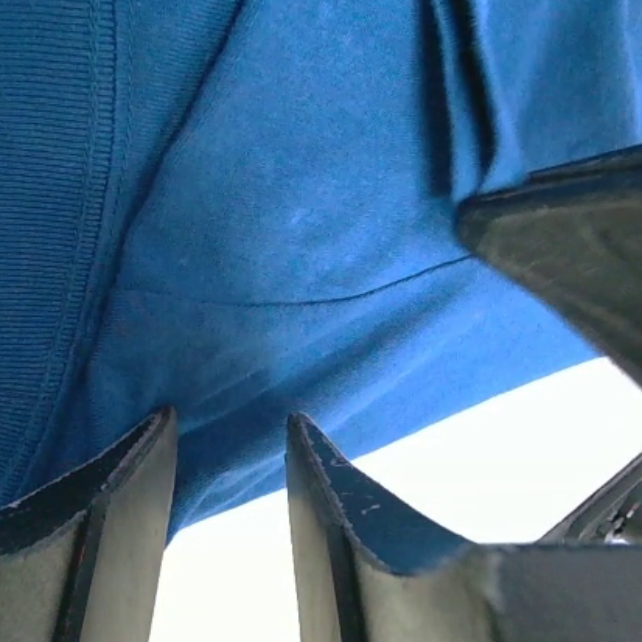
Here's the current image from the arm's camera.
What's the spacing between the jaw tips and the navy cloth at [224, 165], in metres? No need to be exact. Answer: My estimate: 0.06 m.
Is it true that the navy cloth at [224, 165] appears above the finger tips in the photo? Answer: Yes.
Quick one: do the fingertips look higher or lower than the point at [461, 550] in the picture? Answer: In the picture, the fingertips appear higher than the point at [461, 550].
